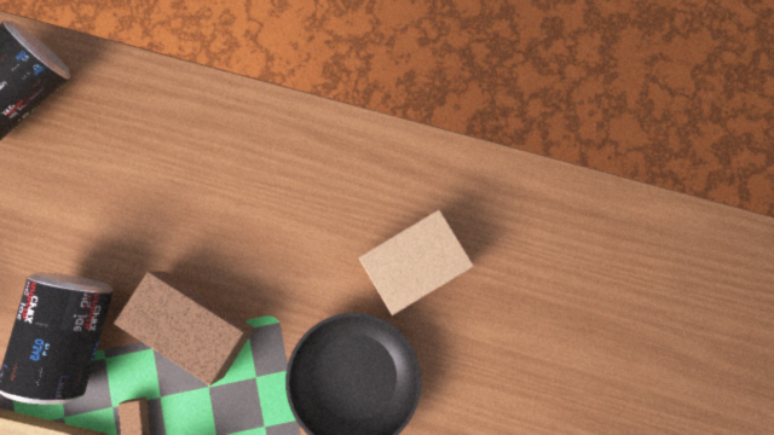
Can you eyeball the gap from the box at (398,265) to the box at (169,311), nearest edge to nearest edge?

128 millimeters

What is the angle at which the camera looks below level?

84 deg

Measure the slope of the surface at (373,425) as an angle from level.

36 deg

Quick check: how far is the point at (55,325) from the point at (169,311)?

97 millimeters

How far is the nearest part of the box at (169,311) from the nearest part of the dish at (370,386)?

48 millimeters

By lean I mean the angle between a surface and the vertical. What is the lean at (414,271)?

90 deg

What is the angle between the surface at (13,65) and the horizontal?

32 deg

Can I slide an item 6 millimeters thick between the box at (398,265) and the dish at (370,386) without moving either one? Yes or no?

Yes

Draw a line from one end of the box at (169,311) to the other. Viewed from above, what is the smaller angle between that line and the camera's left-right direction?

31 deg

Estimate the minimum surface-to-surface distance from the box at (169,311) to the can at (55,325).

16 millimeters

